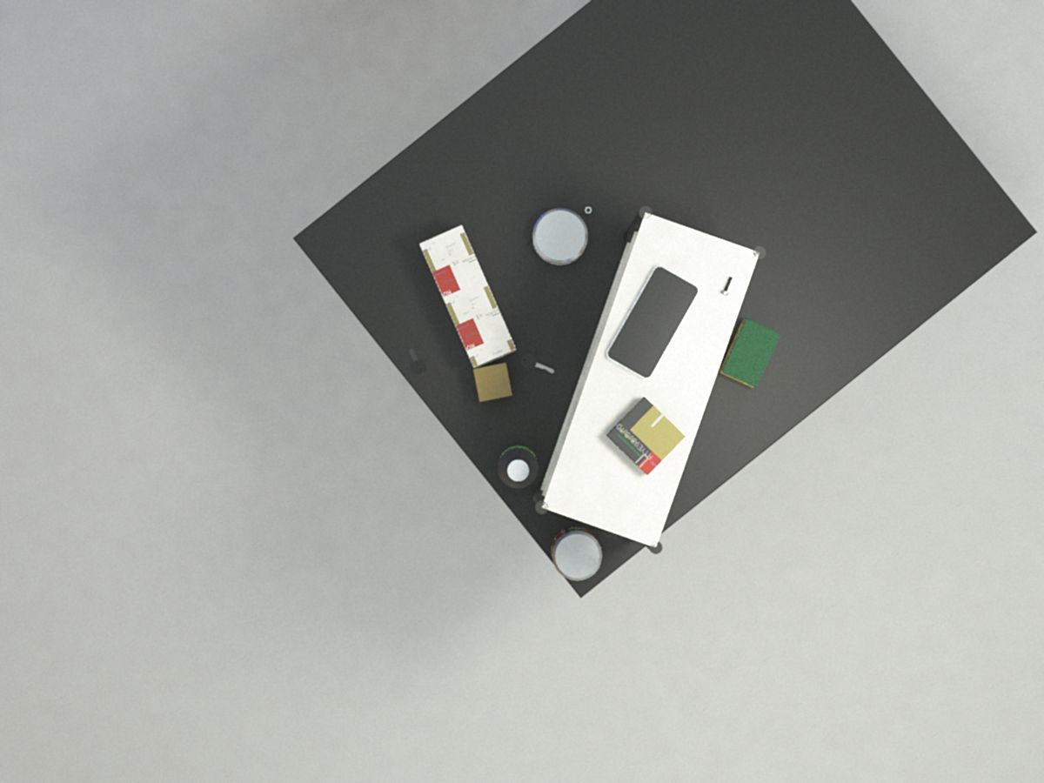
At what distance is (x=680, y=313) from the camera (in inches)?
82.80

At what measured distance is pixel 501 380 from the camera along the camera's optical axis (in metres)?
2.366

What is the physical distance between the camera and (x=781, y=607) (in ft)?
10.535

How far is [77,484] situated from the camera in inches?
126.30

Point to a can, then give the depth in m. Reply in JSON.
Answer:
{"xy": [559, 236], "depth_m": 2.384}

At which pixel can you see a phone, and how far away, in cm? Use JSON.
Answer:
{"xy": [652, 322], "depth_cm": 210.3}

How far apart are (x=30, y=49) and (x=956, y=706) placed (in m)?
2.361

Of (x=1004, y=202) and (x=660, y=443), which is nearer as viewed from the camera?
(x=660, y=443)

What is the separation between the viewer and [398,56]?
3220 mm

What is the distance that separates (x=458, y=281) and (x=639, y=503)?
1.553 ft

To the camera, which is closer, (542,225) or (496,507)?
(542,225)

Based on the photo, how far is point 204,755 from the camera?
3.203 meters

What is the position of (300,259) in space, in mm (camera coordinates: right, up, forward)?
(-461, 274, 3215)

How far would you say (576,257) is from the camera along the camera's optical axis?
2.387 m

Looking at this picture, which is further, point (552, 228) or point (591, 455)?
point (552, 228)

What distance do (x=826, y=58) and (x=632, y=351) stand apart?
65.5 centimetres

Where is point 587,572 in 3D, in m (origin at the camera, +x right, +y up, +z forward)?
(0.098, -0.270, 2.304)

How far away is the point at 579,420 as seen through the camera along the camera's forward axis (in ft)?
6.920

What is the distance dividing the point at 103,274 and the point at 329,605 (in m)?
0.833
